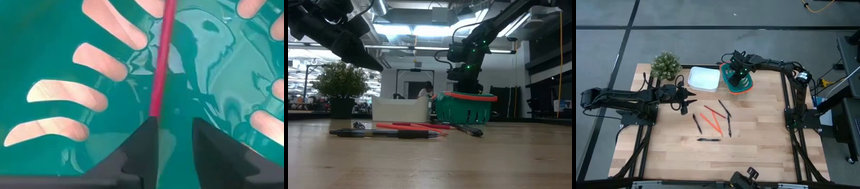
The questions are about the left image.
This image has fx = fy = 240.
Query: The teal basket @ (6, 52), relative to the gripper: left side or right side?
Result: left
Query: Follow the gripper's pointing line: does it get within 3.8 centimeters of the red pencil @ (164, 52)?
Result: Yes.
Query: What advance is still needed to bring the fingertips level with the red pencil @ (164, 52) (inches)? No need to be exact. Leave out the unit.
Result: 2
